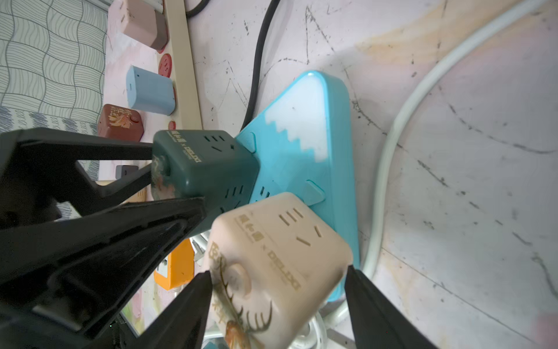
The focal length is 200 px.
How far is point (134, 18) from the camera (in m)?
0.228
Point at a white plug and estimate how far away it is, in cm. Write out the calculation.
Pixel: (277, 259)
Edges: (211, 230), (314, 313)
Apparent size = √((314 - 211)² + (313 - 230)²) = 132 px
Actual size ≈ 5.4 cm
Distance = focal length · actual size / apparent size = 200 · 5.4 / 132 = 8.2 cm
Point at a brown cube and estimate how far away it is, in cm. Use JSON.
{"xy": [121, 125], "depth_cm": 35.0}
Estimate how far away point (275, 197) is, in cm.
11.2
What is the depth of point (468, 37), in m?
0.112
